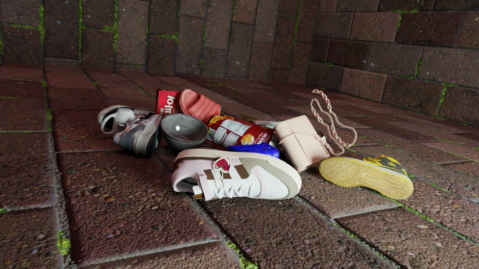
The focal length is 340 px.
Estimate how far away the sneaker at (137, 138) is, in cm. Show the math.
Edge pixels: (113, 136), (160, 136)
Physical size parallel to the image plane: about 13.9 cm
Size in pixels = 160 - 113 = 47 px
Depth = focal length * physical size / size in pixels = 340 * 13.9 / 47 = 100.6 cm
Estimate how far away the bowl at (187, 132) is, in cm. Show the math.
Edge pixels: (161, 132), (208, 132)
Physical size parallel to the image plane: about 14.3 cm
Size in pixels = 208 - 161 = 47 px
Depth = focal length * physical size / size in pixels = 340 * 14.3 / 47 = 103.4 cm
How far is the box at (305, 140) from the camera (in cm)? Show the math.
Edge pixels: (280, 143), (327, 143)
Physical size parallel to the image plane: about 16.0 cm
Size in pixels = 327 - 280 = 47 px
Depth = focal length * physical size / size in pixels = 340 * 16.0 / 47 = 115.7 cm
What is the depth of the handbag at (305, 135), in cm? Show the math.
Edge pixels: (298, 171), (352, 127)
Physical size parallel to the image plane: about 20.0 cm
Size in pixels = sqrt((352 - 298)^2 + (171 - 127)^2) = 70 px
Depth = focal length * physical size / size in pixels = 340 * 20.0 / 70 = 97.1 cm
